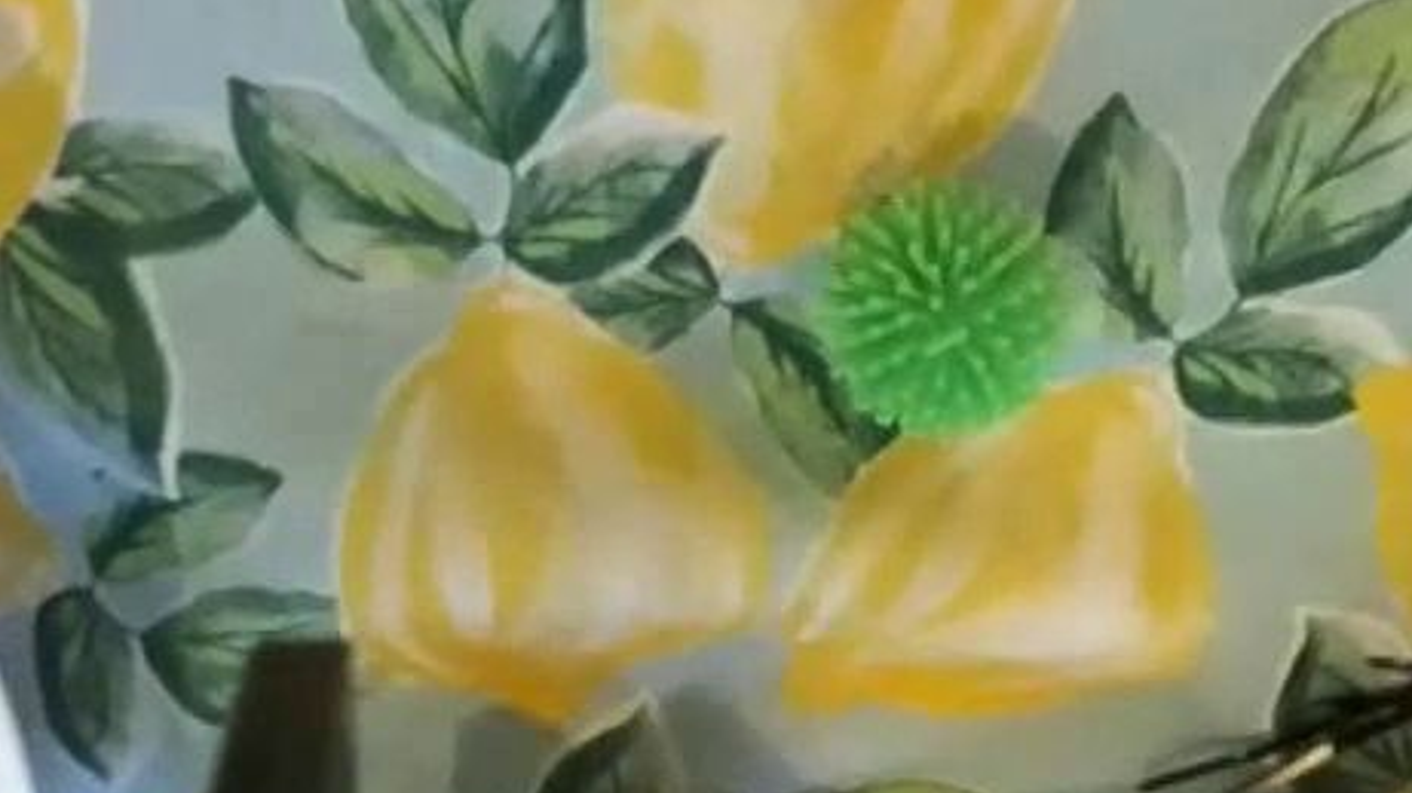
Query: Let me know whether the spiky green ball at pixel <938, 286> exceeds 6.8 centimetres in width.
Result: No.
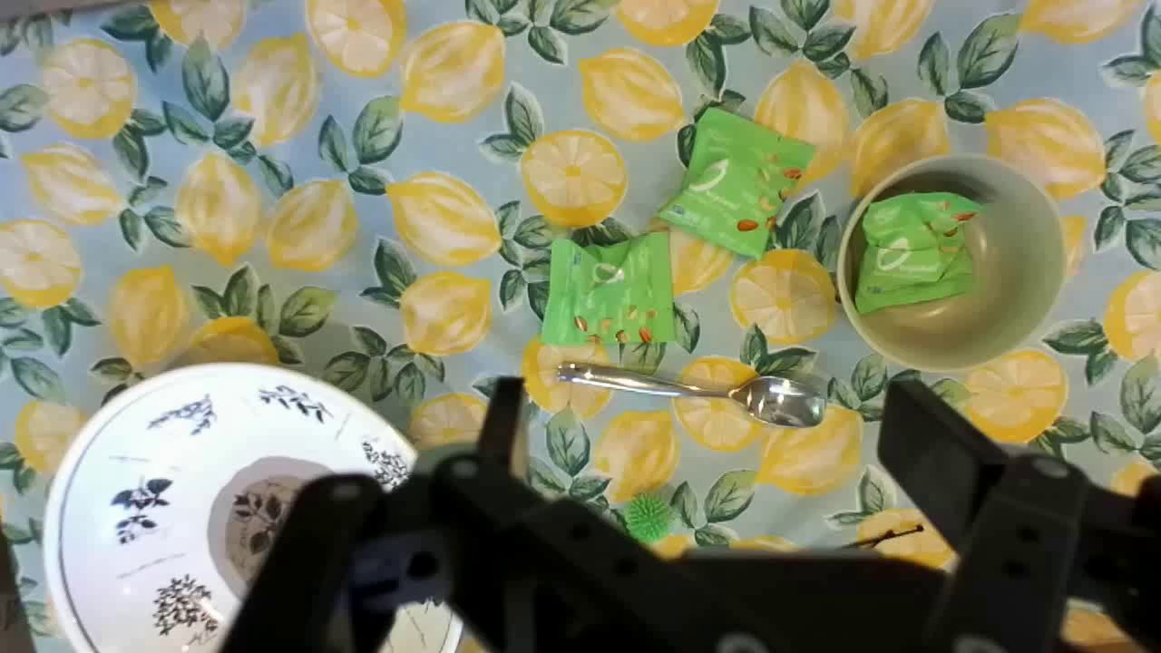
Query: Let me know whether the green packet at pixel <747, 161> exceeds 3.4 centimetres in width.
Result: Yes.
